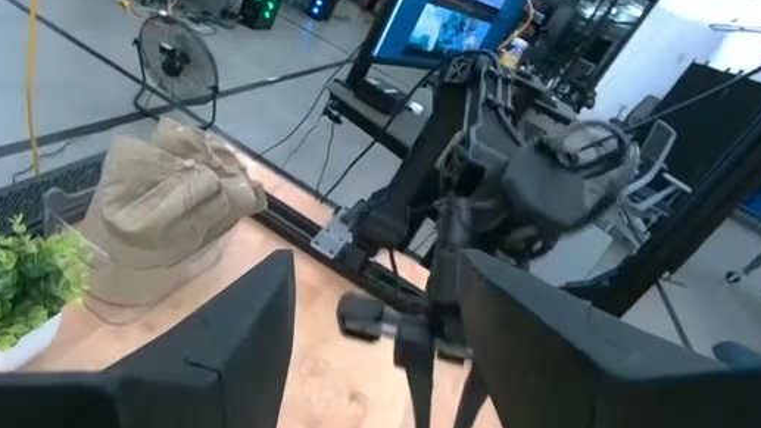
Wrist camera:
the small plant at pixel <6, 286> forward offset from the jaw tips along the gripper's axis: 25.5 cm.
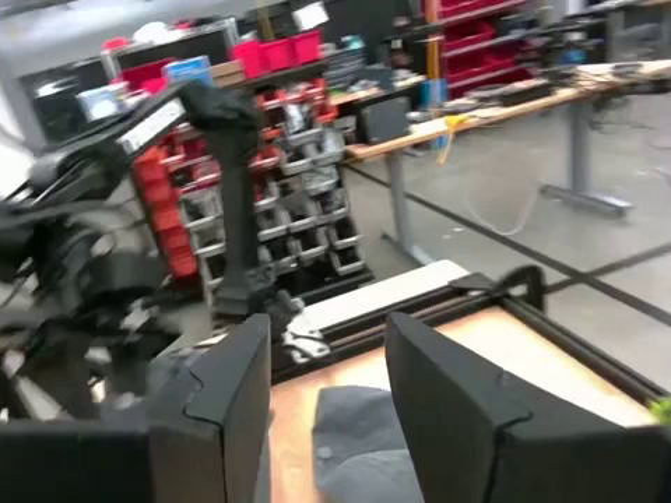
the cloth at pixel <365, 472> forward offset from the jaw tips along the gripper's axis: 24.5 cm.
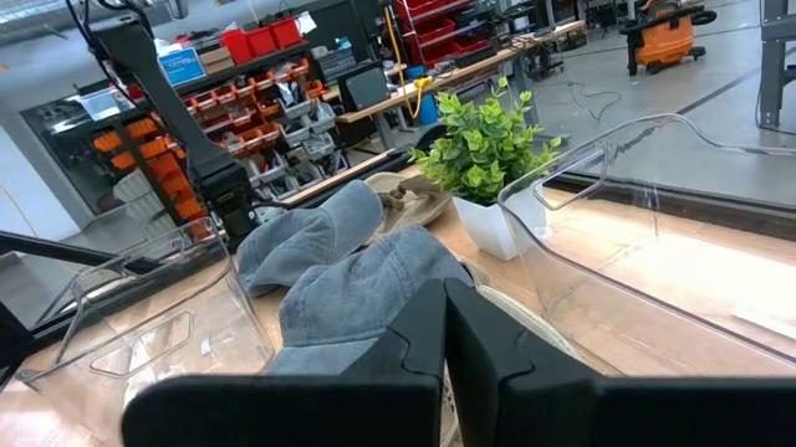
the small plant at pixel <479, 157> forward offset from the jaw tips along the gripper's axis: 25.0 cm.
